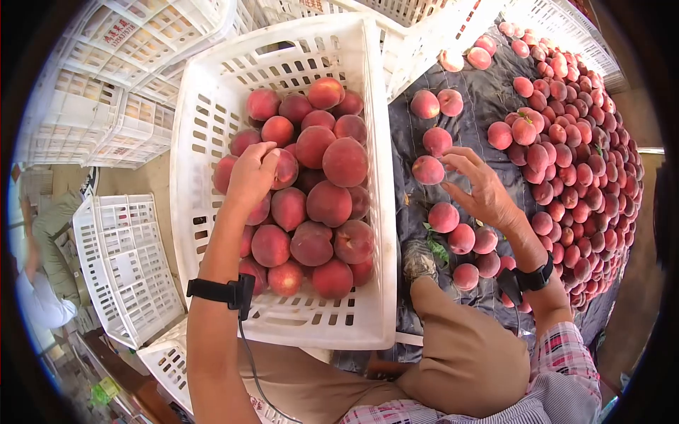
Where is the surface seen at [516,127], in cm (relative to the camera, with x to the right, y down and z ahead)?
(46.9, -24.2, 39.5)

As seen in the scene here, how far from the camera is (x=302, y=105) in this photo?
418 millimetres

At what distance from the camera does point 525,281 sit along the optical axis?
23.3 centimetres

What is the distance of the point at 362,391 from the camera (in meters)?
0.34

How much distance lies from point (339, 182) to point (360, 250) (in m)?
0.12

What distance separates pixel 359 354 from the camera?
1.914ft

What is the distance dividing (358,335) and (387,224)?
0.17 meters

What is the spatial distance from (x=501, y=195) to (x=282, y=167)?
34.9cm

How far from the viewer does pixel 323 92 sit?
0.39 meters

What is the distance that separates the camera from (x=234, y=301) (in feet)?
0.74

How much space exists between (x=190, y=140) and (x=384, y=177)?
13.13 inches

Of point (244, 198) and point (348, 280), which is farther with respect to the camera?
point (348, 280)

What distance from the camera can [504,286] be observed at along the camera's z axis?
0.858ft

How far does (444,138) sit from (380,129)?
313mm

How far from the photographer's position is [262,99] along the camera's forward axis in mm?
403

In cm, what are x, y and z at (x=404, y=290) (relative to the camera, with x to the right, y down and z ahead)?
(17.9, 20.4, 56.7)

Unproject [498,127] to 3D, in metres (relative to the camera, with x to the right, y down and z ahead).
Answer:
(0.440, -0.253, 0.446)

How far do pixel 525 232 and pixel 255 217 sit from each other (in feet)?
1.44

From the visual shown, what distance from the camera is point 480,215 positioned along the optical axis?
254 mm

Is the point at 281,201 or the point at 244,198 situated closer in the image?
the point at 244,198
